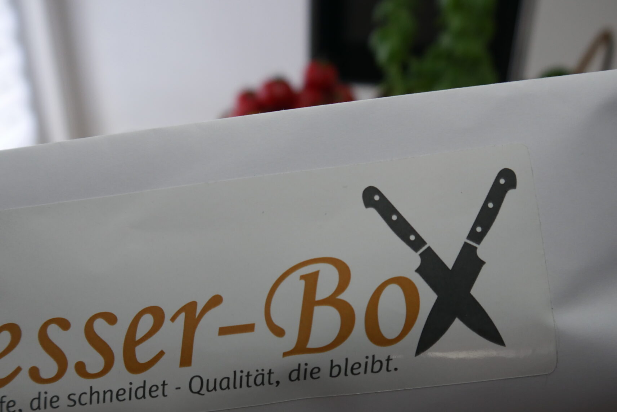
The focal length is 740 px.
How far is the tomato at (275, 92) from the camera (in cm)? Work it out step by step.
Opposite edges: (258, 94), (297, 94)
Actual span ≈ 5.6 cm
Span in the image = 297 - 258 = 39 px
Distance = focal length * actual span / span in the image = 740 * 5.6 / 39 = 106.3 cm
